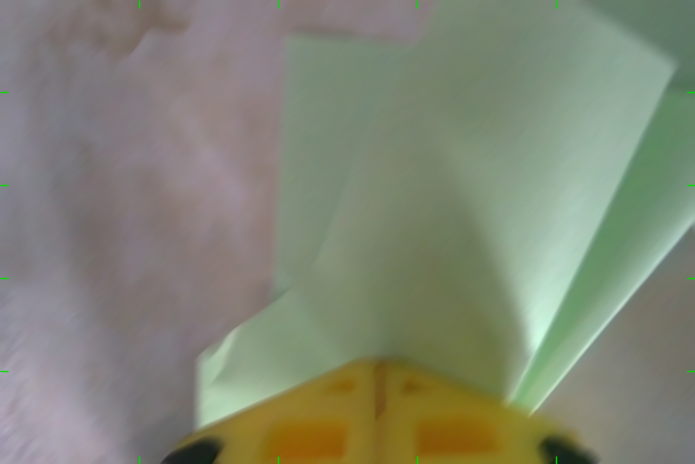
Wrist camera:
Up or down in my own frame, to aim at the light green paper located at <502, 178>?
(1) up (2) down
(1)
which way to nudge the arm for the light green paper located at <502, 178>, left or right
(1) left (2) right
(2)
